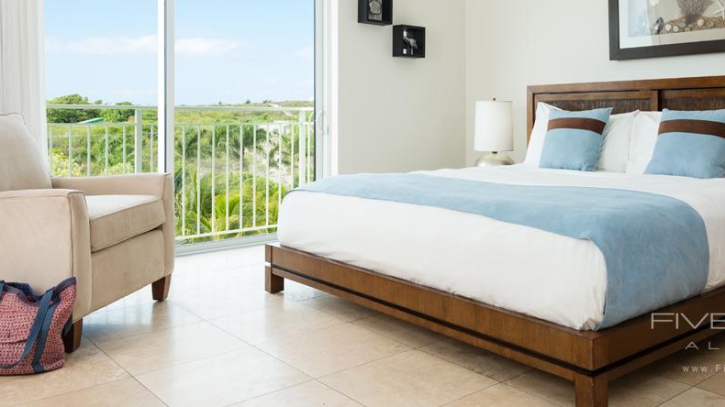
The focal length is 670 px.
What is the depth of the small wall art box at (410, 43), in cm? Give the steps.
Edges: (408, 24), (408, 58)
Physical span ≈ 26.2 cm
Apparent span = 58 - 24 = 34 px
Distance = focal length * physical span / apparent span = 670 * 26.2 / 34 = 516.3 cm
